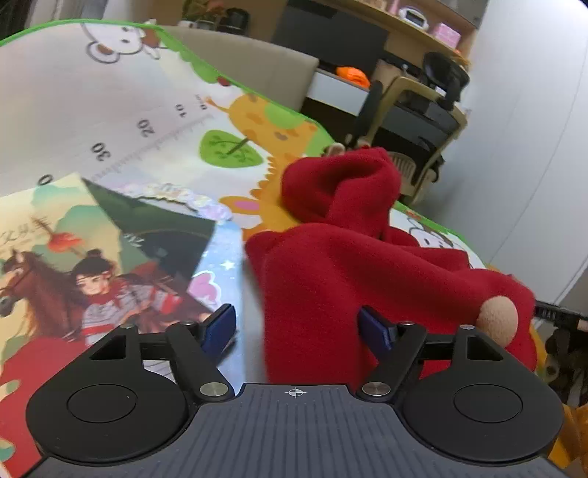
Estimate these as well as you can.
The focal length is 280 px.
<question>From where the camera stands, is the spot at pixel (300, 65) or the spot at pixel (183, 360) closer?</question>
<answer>The spot at pixel (183, 360)</answer>
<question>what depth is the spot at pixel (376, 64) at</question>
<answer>Approx. 58.0 in</answer>
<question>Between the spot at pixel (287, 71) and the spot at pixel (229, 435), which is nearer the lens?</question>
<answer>The spot at pixel (229, 435)</answer>
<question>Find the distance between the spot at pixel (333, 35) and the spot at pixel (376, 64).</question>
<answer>Approx. 13.4 in</answer>
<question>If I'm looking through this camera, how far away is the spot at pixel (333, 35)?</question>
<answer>Approx. 54.9 in</answer>
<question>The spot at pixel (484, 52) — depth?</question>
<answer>Approx. 44.0 in</answer>
